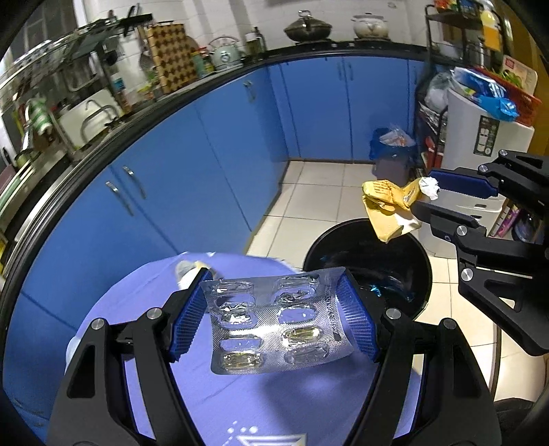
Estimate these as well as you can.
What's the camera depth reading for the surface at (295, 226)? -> Roughly 1121 mm
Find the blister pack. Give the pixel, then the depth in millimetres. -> (277, 326), 106 mm
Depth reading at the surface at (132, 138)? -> Roughly 428 mm
